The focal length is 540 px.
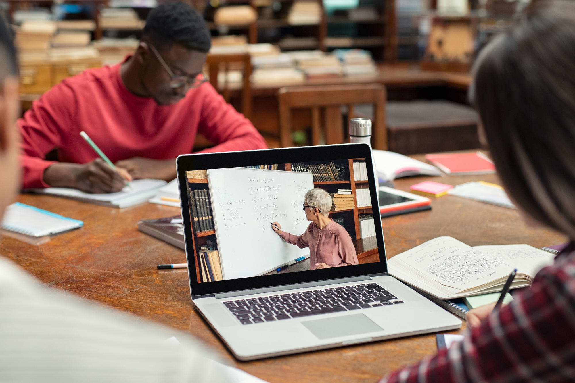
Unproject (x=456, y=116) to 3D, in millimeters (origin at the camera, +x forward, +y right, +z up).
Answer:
(2877, 900, 398)

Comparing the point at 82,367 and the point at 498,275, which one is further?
the point at 498,275

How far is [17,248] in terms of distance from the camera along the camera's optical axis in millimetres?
1122

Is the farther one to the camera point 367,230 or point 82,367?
point 367,230

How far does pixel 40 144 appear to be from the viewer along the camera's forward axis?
1.71 m

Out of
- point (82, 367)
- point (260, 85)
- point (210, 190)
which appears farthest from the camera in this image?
point (260, 85)

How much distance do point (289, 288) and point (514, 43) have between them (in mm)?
529

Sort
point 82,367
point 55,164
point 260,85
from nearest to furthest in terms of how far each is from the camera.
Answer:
point 82,367
point 55,164
point 260,85

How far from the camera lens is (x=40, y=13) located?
155 inches

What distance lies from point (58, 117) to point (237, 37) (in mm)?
2841

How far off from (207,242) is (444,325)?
386 mm

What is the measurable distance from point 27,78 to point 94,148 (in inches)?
67.9

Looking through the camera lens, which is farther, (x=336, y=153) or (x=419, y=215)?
(x=419, y=215)

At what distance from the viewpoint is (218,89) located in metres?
3.25

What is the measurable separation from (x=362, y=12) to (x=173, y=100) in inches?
152

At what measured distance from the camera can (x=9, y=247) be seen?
44.3 inches

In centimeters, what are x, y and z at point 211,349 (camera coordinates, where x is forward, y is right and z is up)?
(73, -10, -21)

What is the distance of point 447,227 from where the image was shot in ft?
4.05

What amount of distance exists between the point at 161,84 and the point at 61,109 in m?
0.34

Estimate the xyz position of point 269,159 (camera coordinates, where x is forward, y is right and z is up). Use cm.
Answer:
(94, -3, 6)

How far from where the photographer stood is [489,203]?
1.42 metres

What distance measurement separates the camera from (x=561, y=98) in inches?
17.7

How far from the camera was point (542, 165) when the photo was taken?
0.46 metres
